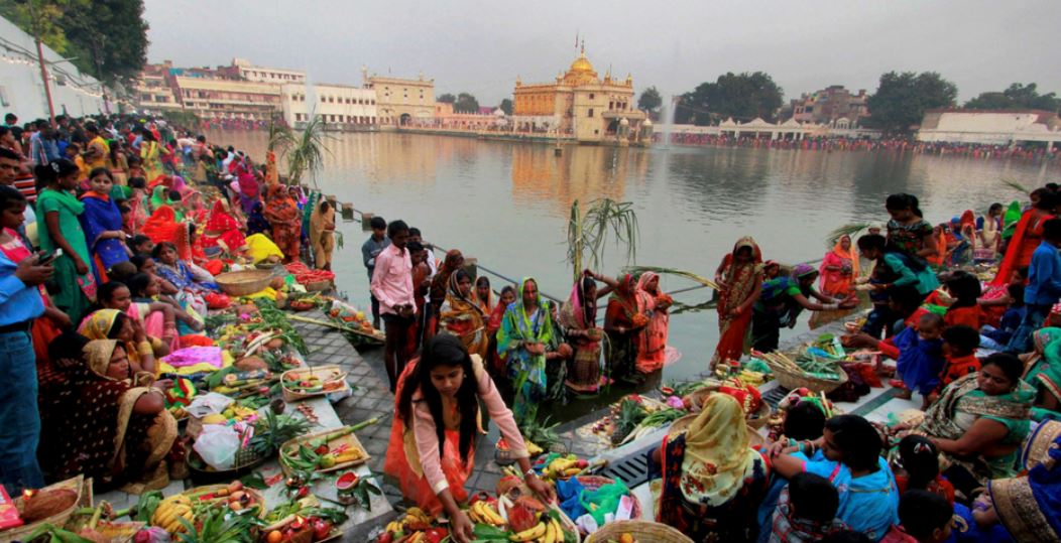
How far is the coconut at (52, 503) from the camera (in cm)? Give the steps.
Edge pixels: (20, 512), (76, 492)
Physical size ~ 29.4 cm
Size in the image = sqrt((76 - 20)**2 + (512 - 492)**2) = 59 px
Focal length ~ 500 px
Distance from the camera = focal length * physical size / size in the image = 500 * 29.4 / 59 = 249.2 cm
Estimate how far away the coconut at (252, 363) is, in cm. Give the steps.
Edge pixels: (233, 365), (264, 361)
Physical size ~ 27.7 cm
Size in the image = sqrt((264 - 233)**2 + (365 - 361)**2) = 31 px
Distance from the camera = focal length * physical size / size in the image = 500 * 27.7 / 31 = 446.8 cm
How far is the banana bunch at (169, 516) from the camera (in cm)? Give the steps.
Edge pixels: (150, 518), (194, 518)
Physical size ~ 22.5 cm
Size in the image = 194 - 150 = 44 px
Distance from the camera = focal length * physical size / size in the image = 500 * 22.5 / 44 = 255.7 cm
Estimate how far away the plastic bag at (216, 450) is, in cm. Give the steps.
Edge pixels: (192, 446), (240, 445)
Physical size ~ 30.1 cm
Size in the image = sqrt((240 - 192)**2 + (446 - 445)**2) = 48 px
Distance from the camera = focal length * physical size / size in the image = 500 * 30.1 / 48 = 313.5 cm
